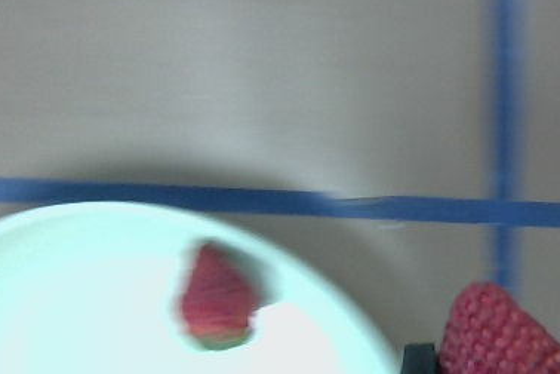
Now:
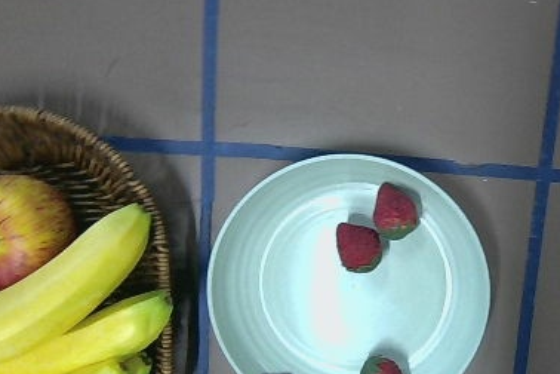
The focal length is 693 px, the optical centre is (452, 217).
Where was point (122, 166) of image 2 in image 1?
out of view
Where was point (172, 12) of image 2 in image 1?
out of view
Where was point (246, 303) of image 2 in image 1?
out of view
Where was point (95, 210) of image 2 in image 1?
out of view
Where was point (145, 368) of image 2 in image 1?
out of view
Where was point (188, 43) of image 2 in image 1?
out of view
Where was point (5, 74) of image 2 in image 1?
out of view
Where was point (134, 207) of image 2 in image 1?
out of view
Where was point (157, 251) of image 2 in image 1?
out of view
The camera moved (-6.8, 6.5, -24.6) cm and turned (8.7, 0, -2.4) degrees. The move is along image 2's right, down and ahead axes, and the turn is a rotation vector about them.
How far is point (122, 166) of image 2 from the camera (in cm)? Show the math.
In image 1: out of view, so can't triangulate
Depth: about 45.2 cm
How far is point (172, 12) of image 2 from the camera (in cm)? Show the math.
In image 1: out of view, so can't triangulate
Depth: about 47.1 cm
